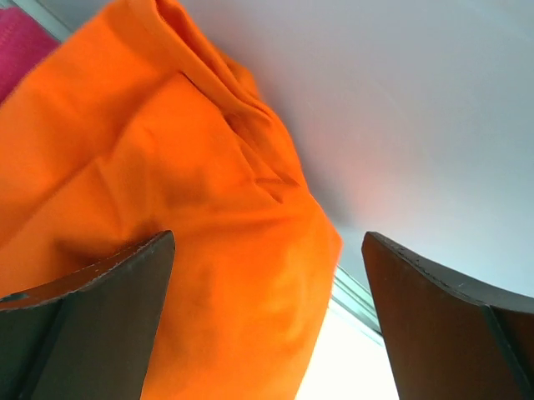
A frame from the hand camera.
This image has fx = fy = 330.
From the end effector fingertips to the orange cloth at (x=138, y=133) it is 6.9 cm.
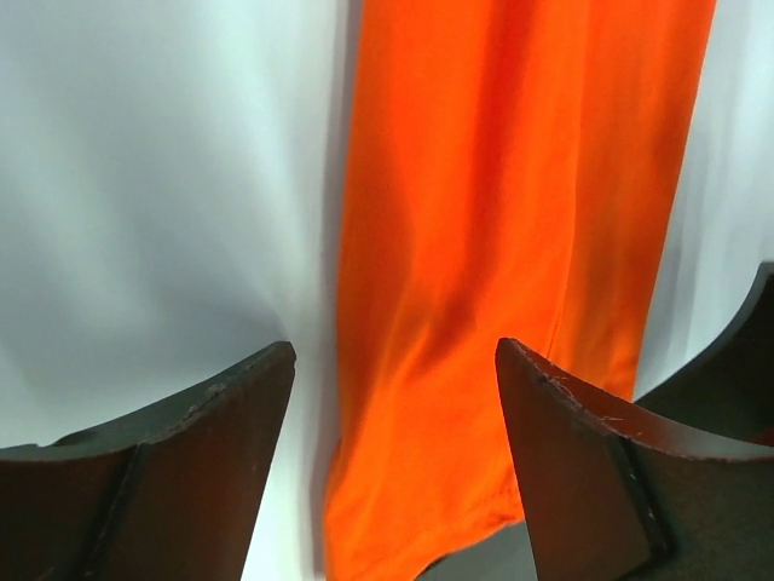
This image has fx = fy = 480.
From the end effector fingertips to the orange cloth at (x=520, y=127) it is 8.2 cm.
